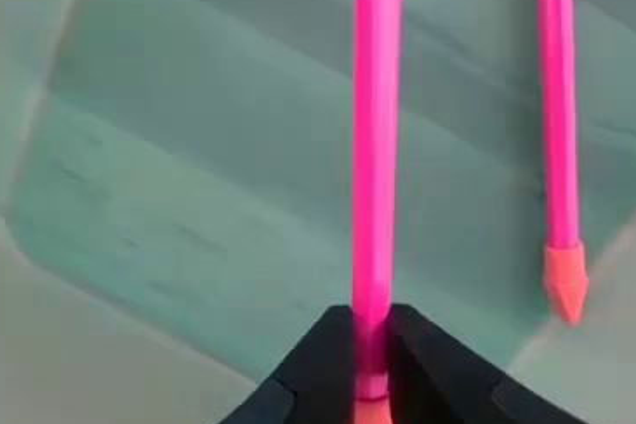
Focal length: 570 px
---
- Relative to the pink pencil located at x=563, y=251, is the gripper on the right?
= No
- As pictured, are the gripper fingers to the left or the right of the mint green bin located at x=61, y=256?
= right
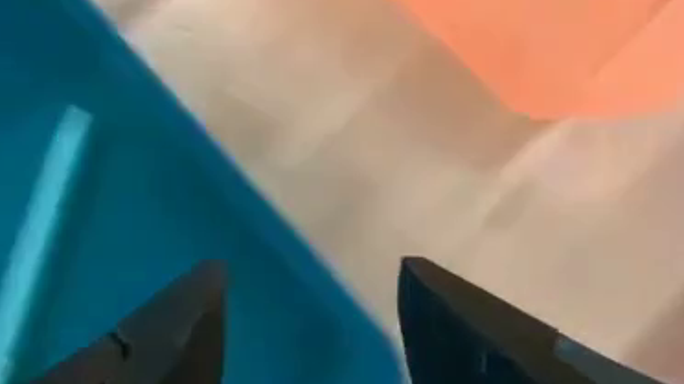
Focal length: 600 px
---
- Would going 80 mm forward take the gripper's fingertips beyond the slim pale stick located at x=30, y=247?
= No
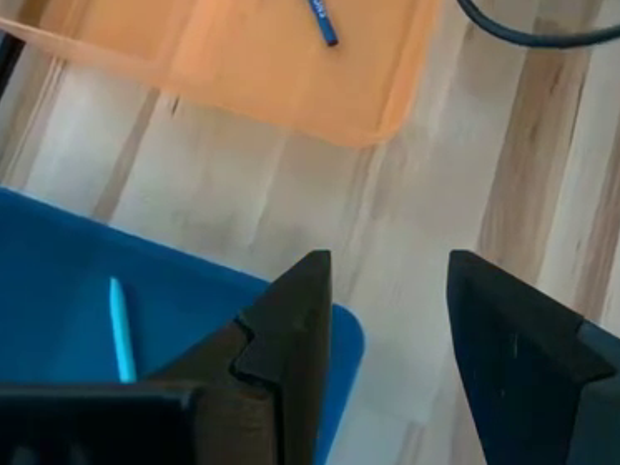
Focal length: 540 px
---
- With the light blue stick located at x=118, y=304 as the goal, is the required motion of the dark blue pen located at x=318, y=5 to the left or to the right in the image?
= left
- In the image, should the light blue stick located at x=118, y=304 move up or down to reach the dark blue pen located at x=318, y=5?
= up
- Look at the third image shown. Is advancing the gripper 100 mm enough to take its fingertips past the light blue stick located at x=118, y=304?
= No
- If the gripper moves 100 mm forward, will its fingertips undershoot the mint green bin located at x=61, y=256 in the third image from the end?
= No
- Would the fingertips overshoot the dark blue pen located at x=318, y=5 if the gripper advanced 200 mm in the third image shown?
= No
